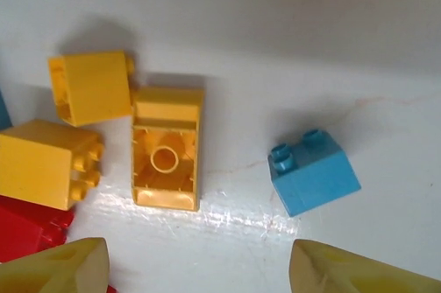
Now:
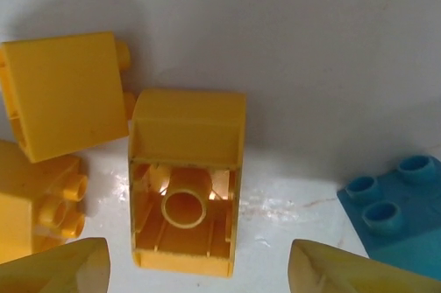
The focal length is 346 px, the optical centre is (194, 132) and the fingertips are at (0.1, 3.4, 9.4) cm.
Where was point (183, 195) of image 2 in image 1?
[164, 151]
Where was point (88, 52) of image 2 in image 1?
[108, 63]
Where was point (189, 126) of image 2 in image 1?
[168, 106]
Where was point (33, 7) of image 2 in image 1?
[73, 35]
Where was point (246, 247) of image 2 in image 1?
[209, 196]
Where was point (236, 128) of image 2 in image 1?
[197, 107]
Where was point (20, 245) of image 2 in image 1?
[62, 180]
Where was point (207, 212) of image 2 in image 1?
[180, 164]
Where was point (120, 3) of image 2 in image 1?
[126, 34]
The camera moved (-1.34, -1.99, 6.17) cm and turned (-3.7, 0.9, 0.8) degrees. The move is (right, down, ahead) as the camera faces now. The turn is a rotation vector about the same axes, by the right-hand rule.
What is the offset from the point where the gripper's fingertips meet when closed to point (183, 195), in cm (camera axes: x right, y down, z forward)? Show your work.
Match in image 1: (164, 151)
Lens distortion: small
Corrected for the turn = (164, 151) rotated by (3.7, -0.9, -0.8) degrees = (159, 129)
Shift in y = 129 - 195 = -66 px
Pixels from centre = 129 - 132 = -3 px
Depth = (focal length * move down - pixels from centre * move ahead) / shift = (346 * (-1.99) - (-3) * 6.17) / (-66) = (-688.54 - (-18.51)) / (-66) = -670.03 / (-66) = 10.2 cm
Right of the camera = (x - centre x) * depth / focal length = (183 - 194) * 10.2 / 346 = -0.3 cm
Down from the camera = (y - centre y) * depth / focal length = (195 - 132) * 10.2 / 346 = 1.9 cm
From the fingertips = (right, down, depth) - fingertips = (-0.3, 1.9, 10.2) - (0.1, 3.4, 9.4) = (-0.4, -1.5, 0.8) cm
Between the fingers? maybe
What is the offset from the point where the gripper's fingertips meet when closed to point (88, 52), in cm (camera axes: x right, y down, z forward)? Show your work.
Match in image 1: (108, 63)
Lens distortion: small
Corrected for the turn = (108, 63) rotated by (3.7, -0.9, -0.8) degrees = (100, 40)
Shift in x = 100 - 88 = 12 px
Pixels from centre = 100 - 194 = -94 px
Depth = (focal length * move right - pixels from centre * move ahead) / shift = (346 * (-1.34) - (-94) * 6.17) / 12 = (-463.64 - (-579.98)) / 12 = 116.34 / 12 = 9.7 cm
Right of the camera = (x - centre x) * depth / focal length = (88 - 194) * 9.7 / 346 = -3.0 cm
Down from the camera = (y - centre y) * depth / focal length = (52 - 132) * 9.7 / 346 = -2.2 cm
From the fingertips = (right, down, depth) - fingertips = (-3.0, -2.2, 9.7) - (0.1, 3.4, 9.4) = (-3.1, -5.6, 0.3) cm
Between the fingers? no
